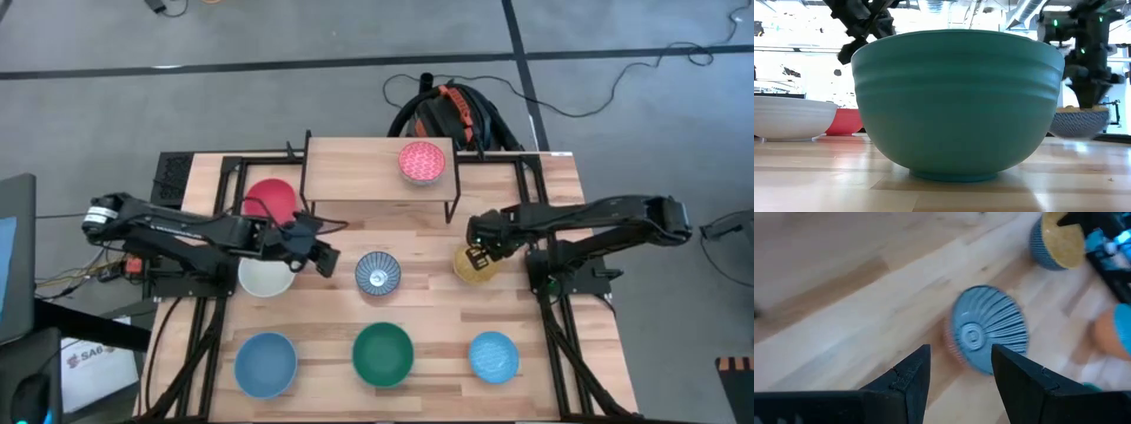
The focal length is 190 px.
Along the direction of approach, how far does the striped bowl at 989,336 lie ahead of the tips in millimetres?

178 millimeters

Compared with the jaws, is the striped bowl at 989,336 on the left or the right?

Right

